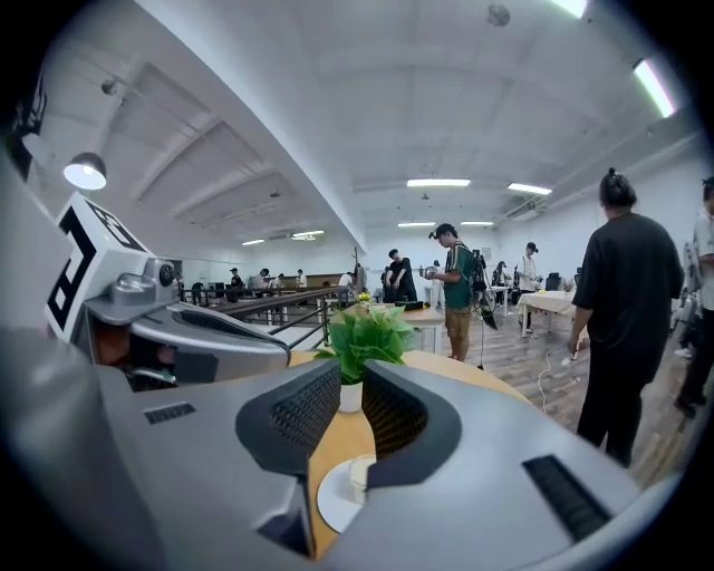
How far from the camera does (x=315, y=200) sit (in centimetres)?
205.5

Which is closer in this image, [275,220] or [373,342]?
[373,342]

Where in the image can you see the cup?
[358,476]

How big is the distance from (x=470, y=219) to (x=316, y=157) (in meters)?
5.76

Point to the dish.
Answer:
(331, 503)

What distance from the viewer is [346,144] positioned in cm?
255.9

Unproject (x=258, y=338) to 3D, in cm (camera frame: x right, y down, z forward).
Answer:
(-7.5, 4.5, 11.9)

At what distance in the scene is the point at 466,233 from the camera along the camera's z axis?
17.279 ft

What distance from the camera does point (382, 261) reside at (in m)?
5.71

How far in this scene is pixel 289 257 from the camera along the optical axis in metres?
5.56

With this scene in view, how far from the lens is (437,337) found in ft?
4.24

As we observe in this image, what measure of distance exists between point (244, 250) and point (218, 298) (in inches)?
85.63

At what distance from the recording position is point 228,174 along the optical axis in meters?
2.83

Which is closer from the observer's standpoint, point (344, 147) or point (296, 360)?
point (296, 360)

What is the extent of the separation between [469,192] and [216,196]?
6.91 m

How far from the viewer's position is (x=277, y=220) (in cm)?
520.8

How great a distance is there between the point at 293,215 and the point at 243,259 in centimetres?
251.1

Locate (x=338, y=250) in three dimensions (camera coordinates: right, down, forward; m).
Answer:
(-0.523, -1.016, 5.515)

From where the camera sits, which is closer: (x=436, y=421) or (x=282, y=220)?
(x=436, y=421)
